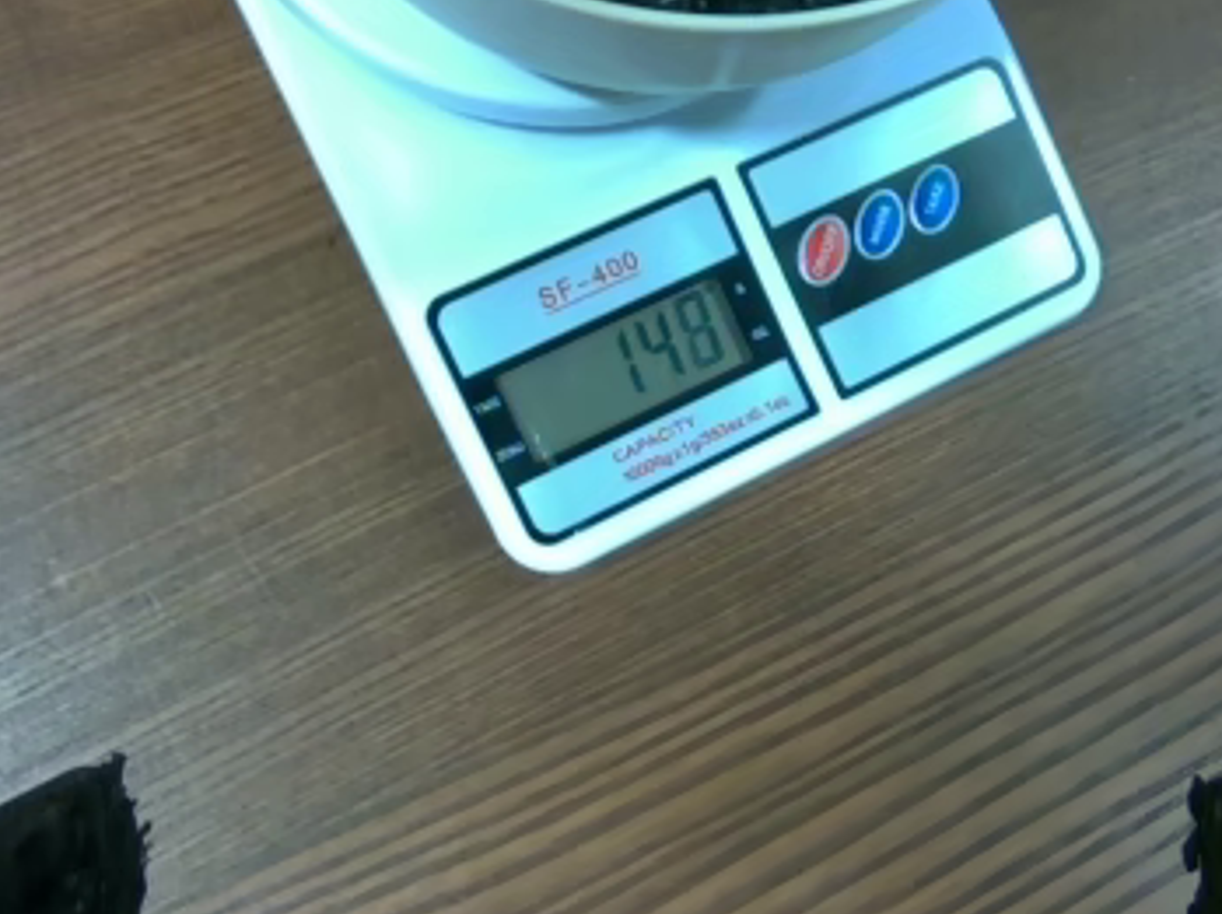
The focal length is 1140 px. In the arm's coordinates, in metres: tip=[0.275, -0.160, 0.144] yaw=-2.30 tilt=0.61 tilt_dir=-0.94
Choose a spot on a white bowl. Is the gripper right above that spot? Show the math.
White bowl: at (593, 43)
Spot straight below the gripper: (586, 686)
Offset right in the picture ~ -0.005 m
Offset up in the picture ~ 0.104 m
Picture right, in the arm's axes = (cos(yaw), sin(yaw)) = (cos(-2.30), sin(-2.30)) = (-0.666, -0.746)
Picture up, in the arm's axes = (-sin(yaw), cos(yaw)) = (0.746, -0.666)
Move = offset right * picture right + offset up * picture up = -0.005 * (-0.666, -0.746) + 0.104 * (0.746, -0.666) = (0.081, -0.066) m
Goal = tip + move = (0.275, -0.160) + (0.081, -0.066) = (0.356, -0.226) m
Length of the move = sqrt(0.081**2 + (-0.066)**2) = 0.104 m
Lined up (within 0.02 m)? 0.104 >= 0.02, so no
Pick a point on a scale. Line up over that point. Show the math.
Scale: at (684, 278)
Spot straight below the gripper: (586, 686)
Offset right in the picture ~ 0.018 m
Offset up in the picture ~ 0.087 m
Picture right, in the arm's axes = (cos(yaw), sin(yaw)) = (cos(-2.30), sin(-2.30)) = (-0.666, -0.746)
Picture up, in the arm's axes = (-sin(yaw), cos(yaw)) = (0.746, -0.666)
Move = offset right * picture right + offset up * picture up = 0.018 * (-0.666, -0.746) + 0.087 * (0.746, -0.666) = (0.053, -0.071) m
Goal = tip + move = (0.275, -0.160) + (0.053, -0.071) = (0.328, -0.231) m
Length of the move = sqrt(0.053**2 + (-0.071)**2) = 0.089 m
Lined up to begin with (within 0.02 m)? 0.089 >= 0.02, so no
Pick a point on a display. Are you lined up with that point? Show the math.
Display: at (656, 351)
Spot straight below the gripper: (586, 686)
Offset right in the picture ~ 0.013 m
Offset up in the picture ~ 0.072 m
Picture right, in the arm's axes = (cos(yaw), sin(yaw)) = (cos(-2.30), sin(-2.30)) = (-0.666, -0.746)
Picture up, in the arm's axes = (-sin(yaw), cos(yaw)) = (0.746, -0.666)
Move = offset right * picture right + offset up * picture up = 0.013 * (-0.666, -0.746) + 0.072 * (0.746, -0.666) = (0.045, -0.058) m
Goal = tip + move = (0.275, -0.160) + (0.045, -0.058) = (0.320, -0.218) m
Length of the move = sqrt(0.045**2 + (-0.058)**2) = 0.073 m
Lined up (within 0.02 m)? 0.073 >= 0.02, so no
